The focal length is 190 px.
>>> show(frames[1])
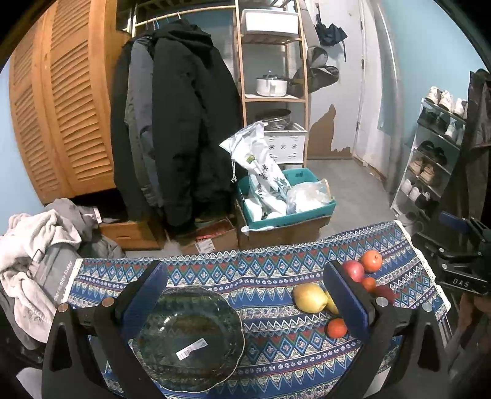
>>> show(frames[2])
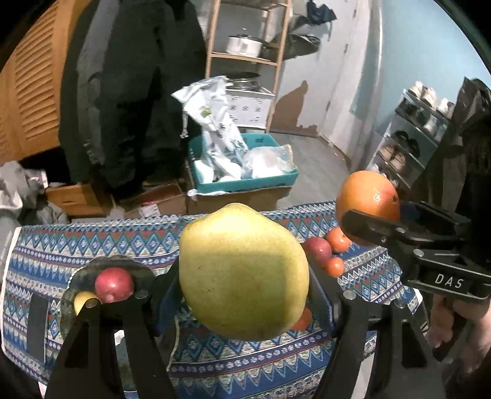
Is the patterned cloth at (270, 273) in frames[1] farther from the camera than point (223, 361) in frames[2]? Yes
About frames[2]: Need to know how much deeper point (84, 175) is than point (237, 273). 39.5 centimeters
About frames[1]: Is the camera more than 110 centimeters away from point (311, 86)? No
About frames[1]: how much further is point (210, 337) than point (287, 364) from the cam 6.5 centimeters
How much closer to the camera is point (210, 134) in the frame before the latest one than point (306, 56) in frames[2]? 57.9 centimeters
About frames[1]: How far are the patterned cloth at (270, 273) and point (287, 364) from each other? 23.0 centimeters
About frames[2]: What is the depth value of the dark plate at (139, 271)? 27.3 centimeters
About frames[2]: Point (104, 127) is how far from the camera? 37.8 centimeters
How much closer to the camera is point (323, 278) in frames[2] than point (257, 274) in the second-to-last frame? 34.9 centimeters
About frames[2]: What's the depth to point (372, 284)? 36.8 centimeters
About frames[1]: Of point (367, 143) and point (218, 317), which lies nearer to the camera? Point (218, 317)
